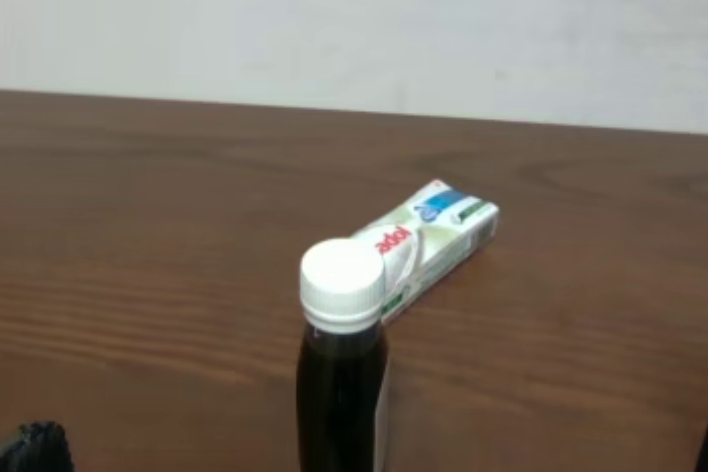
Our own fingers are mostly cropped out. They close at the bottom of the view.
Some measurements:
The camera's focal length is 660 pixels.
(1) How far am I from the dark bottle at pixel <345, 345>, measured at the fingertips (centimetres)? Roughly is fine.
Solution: Around 14 cm
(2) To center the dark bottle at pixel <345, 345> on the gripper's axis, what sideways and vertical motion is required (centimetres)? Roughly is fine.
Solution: 1 cm left; 7 cm down
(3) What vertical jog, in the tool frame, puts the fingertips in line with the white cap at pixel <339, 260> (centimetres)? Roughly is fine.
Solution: 4 cm down
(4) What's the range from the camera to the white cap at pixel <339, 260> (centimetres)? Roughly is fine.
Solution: Around 23 cm
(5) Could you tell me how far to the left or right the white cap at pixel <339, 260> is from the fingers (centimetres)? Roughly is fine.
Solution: 1 cm left
